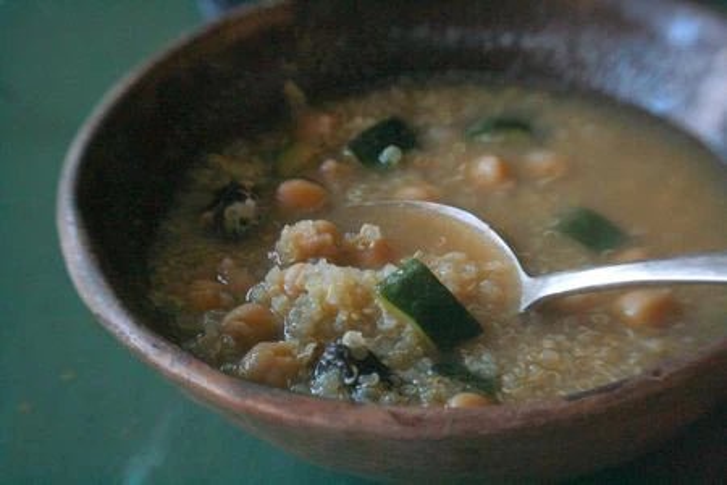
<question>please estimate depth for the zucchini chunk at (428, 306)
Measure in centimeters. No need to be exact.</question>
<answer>Close to 27 cm.</answer>
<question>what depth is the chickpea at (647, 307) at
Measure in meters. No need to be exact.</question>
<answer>The camera is 0.27 m from the chickpea at (647, 307).</answer>
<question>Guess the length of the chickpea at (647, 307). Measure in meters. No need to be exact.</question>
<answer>It's 0.01 m long.</answer>
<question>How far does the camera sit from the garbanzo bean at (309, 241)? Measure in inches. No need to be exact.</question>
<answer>Looks like 11 in.</answer>
